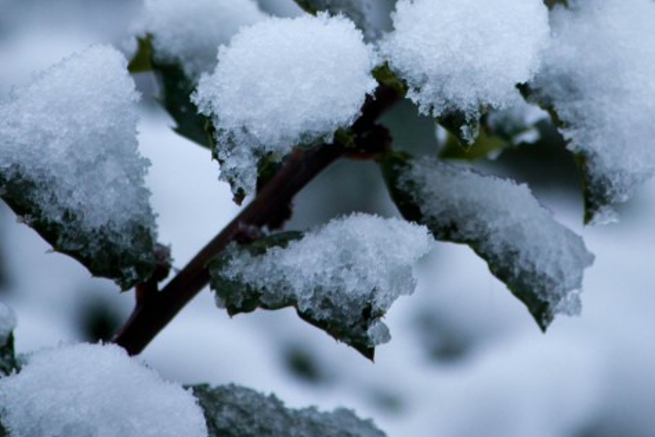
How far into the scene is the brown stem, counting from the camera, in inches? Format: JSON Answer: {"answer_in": 11.7}
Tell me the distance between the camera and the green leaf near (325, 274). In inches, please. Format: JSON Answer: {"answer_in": 10.4}
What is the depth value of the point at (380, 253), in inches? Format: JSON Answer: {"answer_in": 10.6}
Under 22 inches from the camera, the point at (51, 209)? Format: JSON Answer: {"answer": true}
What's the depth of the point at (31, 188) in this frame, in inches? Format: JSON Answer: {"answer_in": 10.5}
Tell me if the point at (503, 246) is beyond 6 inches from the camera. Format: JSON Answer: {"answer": true}
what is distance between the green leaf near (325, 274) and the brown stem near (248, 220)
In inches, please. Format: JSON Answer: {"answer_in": 1.5}
